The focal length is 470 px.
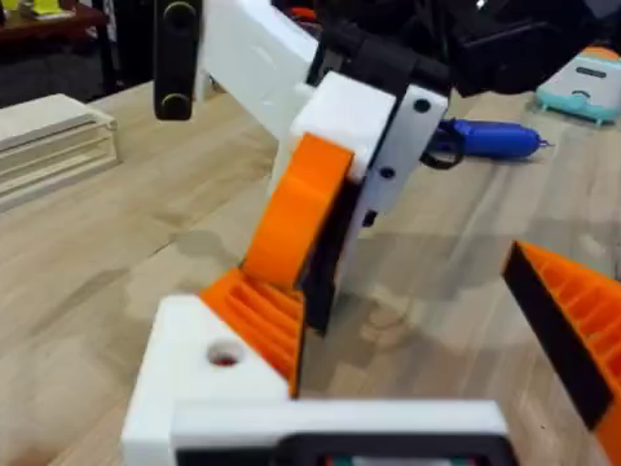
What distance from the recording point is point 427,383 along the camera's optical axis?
0.344 meters

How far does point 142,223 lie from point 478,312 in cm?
32.1

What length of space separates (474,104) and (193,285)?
2.001 ft

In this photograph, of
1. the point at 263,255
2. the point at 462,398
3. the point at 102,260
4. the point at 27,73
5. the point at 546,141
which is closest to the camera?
the point at 263,255

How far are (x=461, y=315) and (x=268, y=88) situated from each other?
256mm

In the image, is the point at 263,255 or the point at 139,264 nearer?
the point at 263,255

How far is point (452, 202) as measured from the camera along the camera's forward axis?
547 mm

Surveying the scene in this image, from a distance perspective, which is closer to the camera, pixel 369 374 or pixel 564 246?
pixel 369 374

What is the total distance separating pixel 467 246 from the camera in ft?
1.586

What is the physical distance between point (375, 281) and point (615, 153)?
0.492 m

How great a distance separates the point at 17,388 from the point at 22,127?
0.966 feet

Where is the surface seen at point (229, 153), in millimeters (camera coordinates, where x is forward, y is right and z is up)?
(588, -102, 100)

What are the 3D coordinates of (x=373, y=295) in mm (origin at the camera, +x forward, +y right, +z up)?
(412, 54, -55)

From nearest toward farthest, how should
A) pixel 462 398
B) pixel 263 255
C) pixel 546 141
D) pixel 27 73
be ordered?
pixel 263 255 → pixel 462 398 → pixel 546 141 → pixel 27 73

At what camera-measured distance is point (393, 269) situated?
0.442 m

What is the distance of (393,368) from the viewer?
0.352 metres

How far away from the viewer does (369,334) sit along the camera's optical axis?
0.376 meters

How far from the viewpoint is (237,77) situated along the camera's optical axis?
0.903 ft

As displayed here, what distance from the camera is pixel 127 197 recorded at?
1.613 feet

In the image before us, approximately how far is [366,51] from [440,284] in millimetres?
273

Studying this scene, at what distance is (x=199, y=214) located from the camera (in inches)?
18.86

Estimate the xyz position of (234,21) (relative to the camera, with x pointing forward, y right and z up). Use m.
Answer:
(0.261, -0.042, 0.117)

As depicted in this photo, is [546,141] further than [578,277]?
Yes
